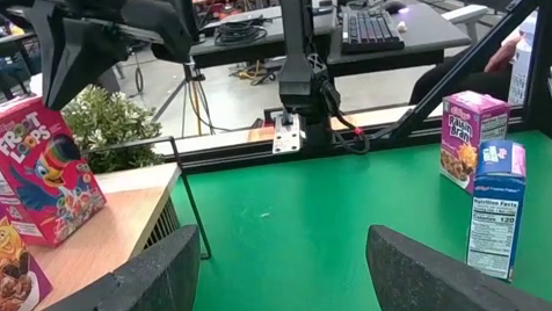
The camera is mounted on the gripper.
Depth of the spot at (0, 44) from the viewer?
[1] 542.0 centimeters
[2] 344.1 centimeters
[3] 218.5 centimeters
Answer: 2
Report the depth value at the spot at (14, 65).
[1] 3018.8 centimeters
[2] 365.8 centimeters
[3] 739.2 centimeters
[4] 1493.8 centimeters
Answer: 2
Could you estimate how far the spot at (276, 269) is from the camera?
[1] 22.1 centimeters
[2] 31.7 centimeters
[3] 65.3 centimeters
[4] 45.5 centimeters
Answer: 4
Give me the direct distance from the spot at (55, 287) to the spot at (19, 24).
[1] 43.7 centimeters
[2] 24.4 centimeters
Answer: 2
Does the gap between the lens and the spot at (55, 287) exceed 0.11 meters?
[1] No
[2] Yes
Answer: 2
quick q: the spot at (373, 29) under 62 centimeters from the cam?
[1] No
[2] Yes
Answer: 1
